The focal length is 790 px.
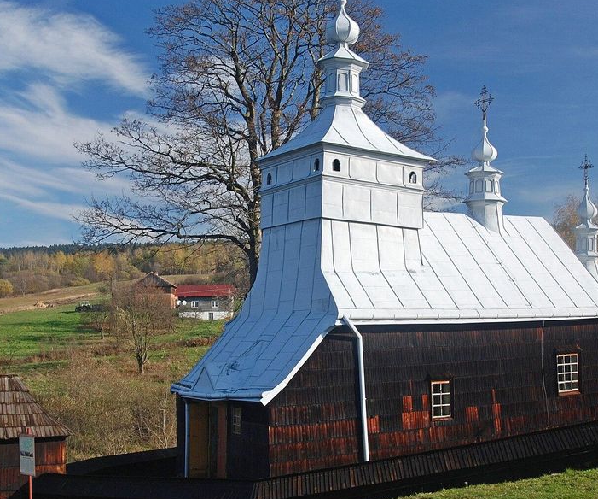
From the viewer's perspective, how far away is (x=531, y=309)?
18.0 metres

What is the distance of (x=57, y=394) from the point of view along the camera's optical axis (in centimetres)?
2924

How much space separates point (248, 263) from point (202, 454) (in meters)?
8.02

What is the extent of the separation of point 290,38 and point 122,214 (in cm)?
691

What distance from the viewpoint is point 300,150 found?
54.9 feet

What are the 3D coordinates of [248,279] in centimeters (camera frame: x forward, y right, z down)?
(2476, -155, 93)

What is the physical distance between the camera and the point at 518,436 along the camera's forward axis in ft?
52.2

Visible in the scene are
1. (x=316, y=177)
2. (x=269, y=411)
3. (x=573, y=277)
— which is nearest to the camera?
(x=269, y=411)

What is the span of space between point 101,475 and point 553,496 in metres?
8.44

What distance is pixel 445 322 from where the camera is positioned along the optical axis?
16.3 m

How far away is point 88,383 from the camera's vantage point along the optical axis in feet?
97.0

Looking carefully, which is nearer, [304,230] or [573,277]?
[304,230]

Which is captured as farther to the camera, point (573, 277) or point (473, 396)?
point (573, 277)

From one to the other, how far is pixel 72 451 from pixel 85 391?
8.83 ft

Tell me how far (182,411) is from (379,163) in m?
6.62

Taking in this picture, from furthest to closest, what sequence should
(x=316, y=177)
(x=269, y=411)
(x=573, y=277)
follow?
(x=573, y=277)
(x=316, y=177)
(x=269, y=411)

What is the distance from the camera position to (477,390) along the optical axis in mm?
16618

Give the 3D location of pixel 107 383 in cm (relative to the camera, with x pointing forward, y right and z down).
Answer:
(3010, -709, 495)

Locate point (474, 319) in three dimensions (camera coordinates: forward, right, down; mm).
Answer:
(16755, 3725, 1491)

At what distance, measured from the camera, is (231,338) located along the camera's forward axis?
653 inches

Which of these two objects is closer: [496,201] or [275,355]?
[275,355]

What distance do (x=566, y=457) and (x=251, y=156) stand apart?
11460 millimetres

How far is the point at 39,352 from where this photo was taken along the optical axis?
39.0 metres
